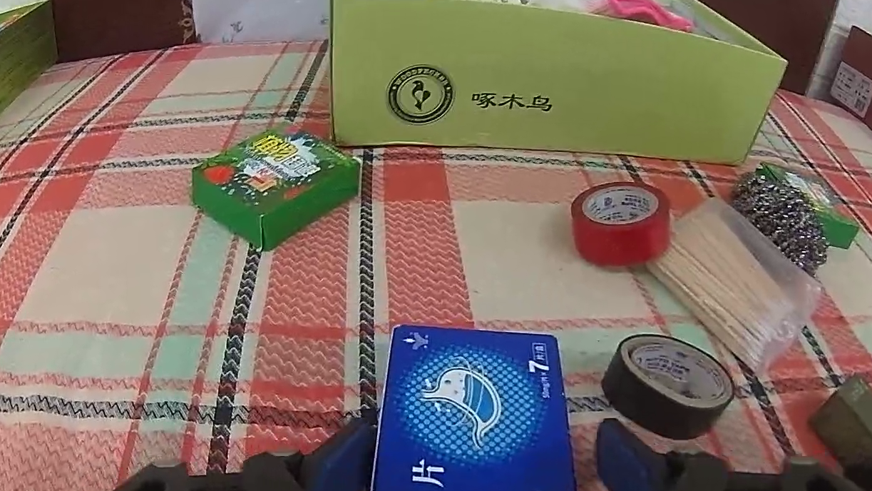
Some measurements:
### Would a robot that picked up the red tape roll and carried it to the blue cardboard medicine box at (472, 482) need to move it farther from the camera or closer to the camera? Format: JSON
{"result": "closer"}

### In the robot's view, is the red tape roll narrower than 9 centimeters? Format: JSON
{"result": true}

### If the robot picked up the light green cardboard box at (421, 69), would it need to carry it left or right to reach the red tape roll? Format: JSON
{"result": "right"}

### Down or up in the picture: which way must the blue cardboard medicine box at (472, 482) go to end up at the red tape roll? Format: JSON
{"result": "up"}

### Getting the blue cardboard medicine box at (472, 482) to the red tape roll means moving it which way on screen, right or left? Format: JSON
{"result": "right"}

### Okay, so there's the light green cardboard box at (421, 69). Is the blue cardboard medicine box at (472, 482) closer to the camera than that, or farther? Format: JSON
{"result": "closer"}

